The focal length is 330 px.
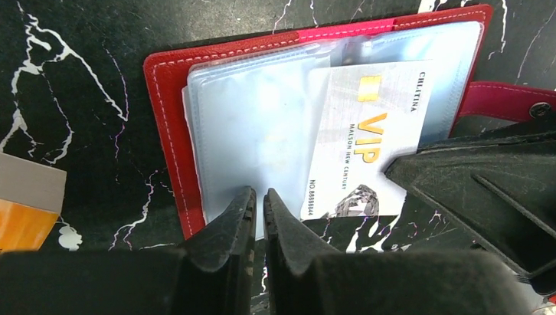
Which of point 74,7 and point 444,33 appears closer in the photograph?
point 74,7

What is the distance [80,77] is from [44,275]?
9.2 cm

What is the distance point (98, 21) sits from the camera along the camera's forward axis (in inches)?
3.81

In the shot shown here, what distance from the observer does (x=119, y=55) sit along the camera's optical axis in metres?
0.105

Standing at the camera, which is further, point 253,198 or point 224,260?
point 253,198

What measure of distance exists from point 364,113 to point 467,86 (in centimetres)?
7.8

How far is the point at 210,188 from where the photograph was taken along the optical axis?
140 millimetres

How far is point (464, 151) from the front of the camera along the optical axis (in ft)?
0.493

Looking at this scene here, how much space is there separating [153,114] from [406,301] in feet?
0.364

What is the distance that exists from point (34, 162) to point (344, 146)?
0.400 ft

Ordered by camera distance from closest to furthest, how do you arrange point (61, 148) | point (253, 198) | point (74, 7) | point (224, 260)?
point (224, 260)
point (74, 7)
point (61, 148)
point (253, 198)

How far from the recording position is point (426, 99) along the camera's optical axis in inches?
5.63

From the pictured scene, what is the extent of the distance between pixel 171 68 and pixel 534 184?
0.519 ft

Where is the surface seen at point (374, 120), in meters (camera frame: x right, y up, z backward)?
(0.041, 0.016, -0.145)

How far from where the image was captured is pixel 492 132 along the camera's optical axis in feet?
0.516

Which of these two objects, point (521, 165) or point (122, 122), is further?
point (521, 165)

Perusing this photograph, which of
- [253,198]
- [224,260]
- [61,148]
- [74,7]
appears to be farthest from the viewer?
[253,198]

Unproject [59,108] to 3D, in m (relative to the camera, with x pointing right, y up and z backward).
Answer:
(-0.073, 0.016, -0.106)

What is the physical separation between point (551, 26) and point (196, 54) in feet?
0.657

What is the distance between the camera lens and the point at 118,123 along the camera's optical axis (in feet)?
0.384

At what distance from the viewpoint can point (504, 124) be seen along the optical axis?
0.224 meters

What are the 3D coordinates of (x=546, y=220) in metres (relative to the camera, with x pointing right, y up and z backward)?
(0.117, -0.027, -0.150)

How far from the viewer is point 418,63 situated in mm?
135
